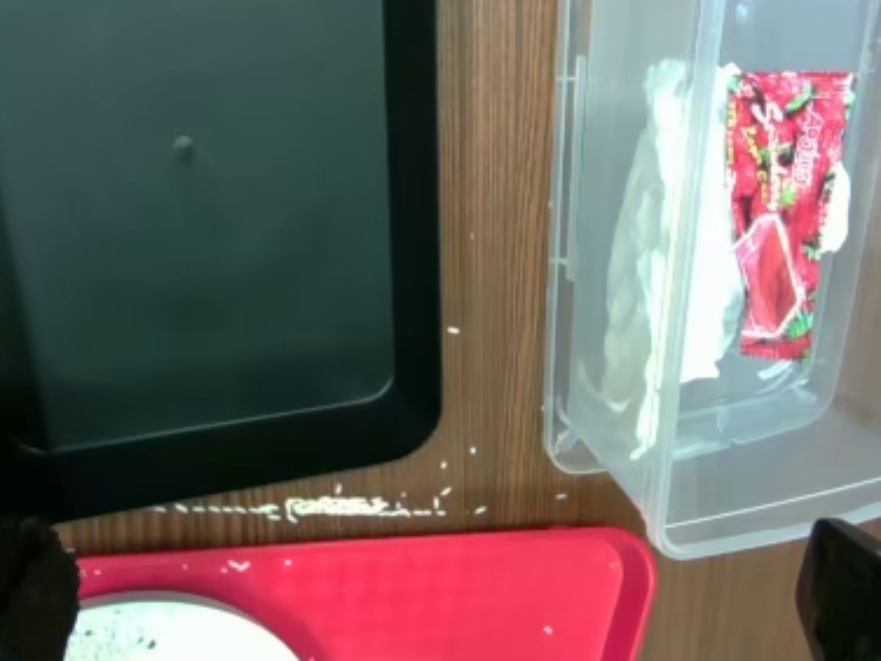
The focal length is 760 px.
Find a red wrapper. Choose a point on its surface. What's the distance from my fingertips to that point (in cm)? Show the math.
Where the fingertips would meet: at (430, 559), depth ≈ 9.5 cm
Red wrapper: at (788, 104), depth ≈ 33.5 cm
Forward = object depth - fingertip depth = 33.5 - 9.5 = 24.0 cm
Right of the fingertips ≈ 15.6 cm
Down from the fingertips ≈ -11.6 cm
Total distance = √(forward² + right² + down²) = √(24.0² + 15.6² + (-11.6)²) = 30.9 cm
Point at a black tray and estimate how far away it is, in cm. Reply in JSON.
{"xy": [146, 90], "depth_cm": 28.7}
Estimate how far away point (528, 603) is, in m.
0.43
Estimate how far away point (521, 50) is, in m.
0.33
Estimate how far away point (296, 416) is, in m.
0.35
